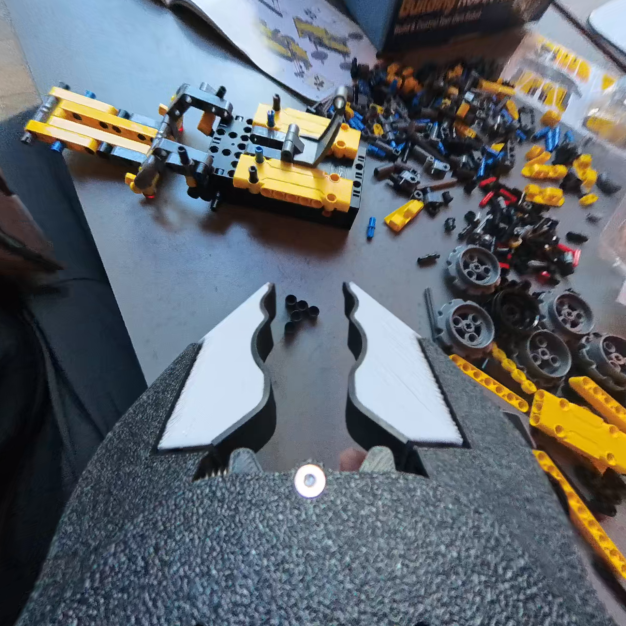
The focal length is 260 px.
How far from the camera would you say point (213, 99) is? Estimated at 17.3 cm.
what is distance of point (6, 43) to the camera Estimated at 104.9 cm.
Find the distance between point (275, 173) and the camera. Somewhere near 16.3 cm.
